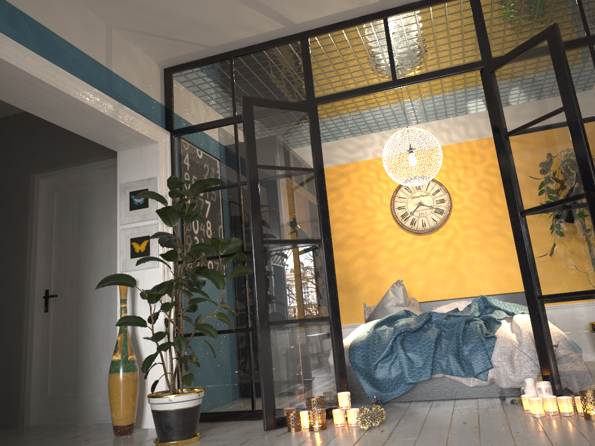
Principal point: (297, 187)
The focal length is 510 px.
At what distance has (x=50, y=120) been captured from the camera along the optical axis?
3.73 metres

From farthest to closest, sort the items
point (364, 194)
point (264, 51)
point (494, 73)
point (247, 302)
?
point (364, 194)
point (264, 51)
point (247, 302)
point (494, 73)

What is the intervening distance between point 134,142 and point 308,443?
2.71 metres

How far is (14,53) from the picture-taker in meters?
2.98

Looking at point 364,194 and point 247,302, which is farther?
point 364,194

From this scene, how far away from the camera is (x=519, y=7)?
149 inches

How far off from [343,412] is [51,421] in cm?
283

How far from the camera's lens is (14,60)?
2.98 m

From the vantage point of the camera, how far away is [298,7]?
13.1ft

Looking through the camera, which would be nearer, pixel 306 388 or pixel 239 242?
pixel 306 388

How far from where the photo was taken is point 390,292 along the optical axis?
211 inches

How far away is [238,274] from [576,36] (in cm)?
294

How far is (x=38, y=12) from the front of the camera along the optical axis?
327 centimetres

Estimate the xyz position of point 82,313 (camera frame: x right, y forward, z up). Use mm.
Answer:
(-1943, 4652, -1136)

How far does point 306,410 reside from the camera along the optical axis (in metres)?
3.30

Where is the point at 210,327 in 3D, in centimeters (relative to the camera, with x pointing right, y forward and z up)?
(-56, 333, -90)

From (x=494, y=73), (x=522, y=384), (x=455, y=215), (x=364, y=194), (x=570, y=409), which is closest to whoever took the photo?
(x=570, y=409)

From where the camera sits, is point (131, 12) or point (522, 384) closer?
point (522, 384)

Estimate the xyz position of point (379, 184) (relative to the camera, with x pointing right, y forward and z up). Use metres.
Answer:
(1.04, 6.55, 0.04)

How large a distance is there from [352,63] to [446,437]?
108 inches

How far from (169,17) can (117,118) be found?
2.89ft

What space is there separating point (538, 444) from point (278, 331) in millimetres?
1661

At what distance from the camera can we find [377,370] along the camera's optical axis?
12.8 feet
